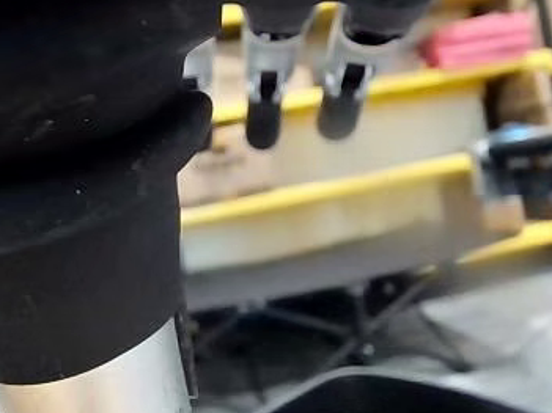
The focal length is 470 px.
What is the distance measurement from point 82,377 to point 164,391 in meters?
0.01

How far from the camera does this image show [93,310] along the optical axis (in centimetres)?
6.7

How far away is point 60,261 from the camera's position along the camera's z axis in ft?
0.20

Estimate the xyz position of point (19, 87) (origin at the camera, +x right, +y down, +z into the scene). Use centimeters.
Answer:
(-2.6, -1.2, 4.4)

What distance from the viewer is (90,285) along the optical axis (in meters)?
0.07

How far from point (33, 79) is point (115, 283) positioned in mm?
33

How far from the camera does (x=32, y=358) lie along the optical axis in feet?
0.22

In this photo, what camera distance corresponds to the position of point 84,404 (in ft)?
0.24

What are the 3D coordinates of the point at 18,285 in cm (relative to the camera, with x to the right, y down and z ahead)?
(-3.5, 1.1, 6.1)

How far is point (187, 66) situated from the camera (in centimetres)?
12.6

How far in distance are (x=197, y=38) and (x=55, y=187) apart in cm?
2.5

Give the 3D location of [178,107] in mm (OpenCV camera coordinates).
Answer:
(-13, -14, 64)

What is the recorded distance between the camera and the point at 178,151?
0.06m

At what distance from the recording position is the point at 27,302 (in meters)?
0.06

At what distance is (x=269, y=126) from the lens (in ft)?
0.60
